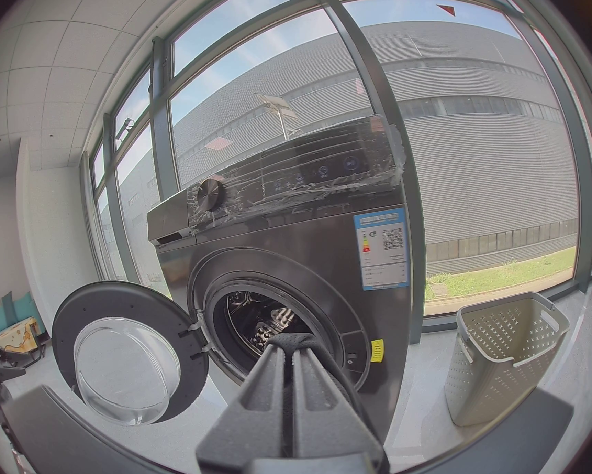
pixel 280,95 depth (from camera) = 87.5 cm
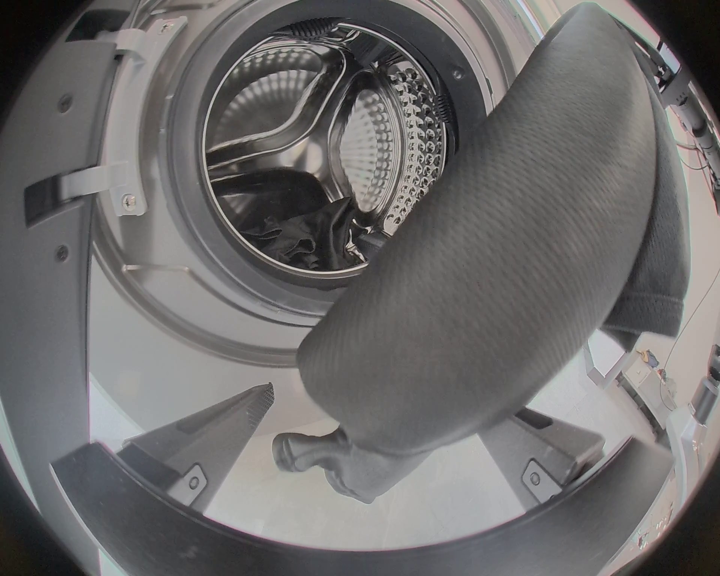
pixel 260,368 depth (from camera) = 19.0 cm
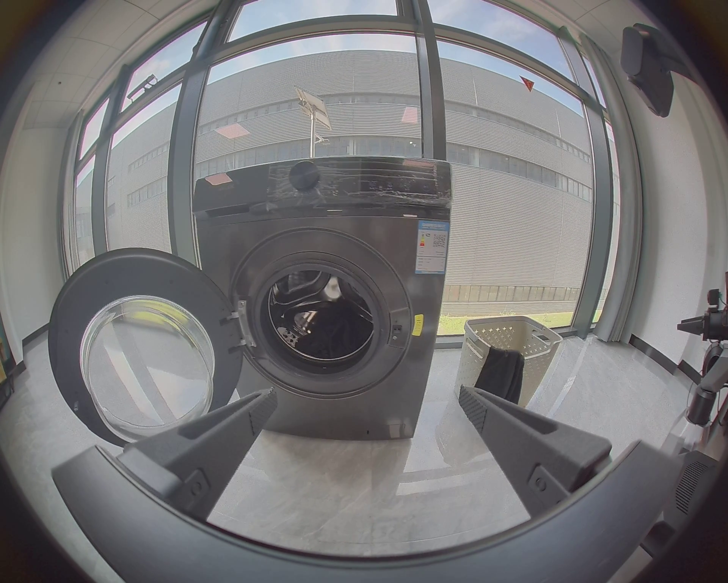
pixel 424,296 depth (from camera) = 42.6 cm
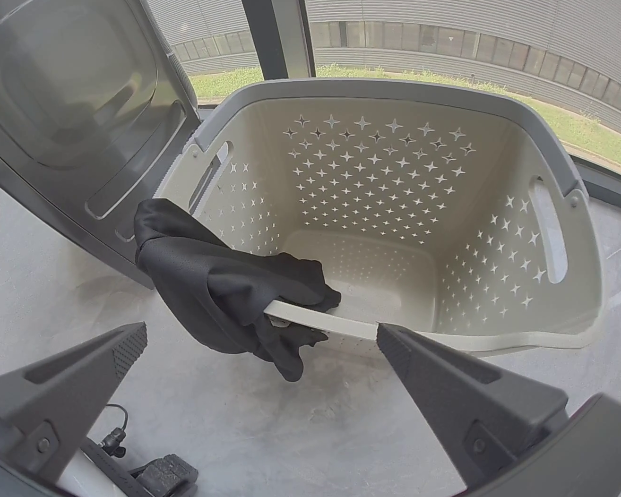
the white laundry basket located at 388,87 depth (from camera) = 23.7 cm
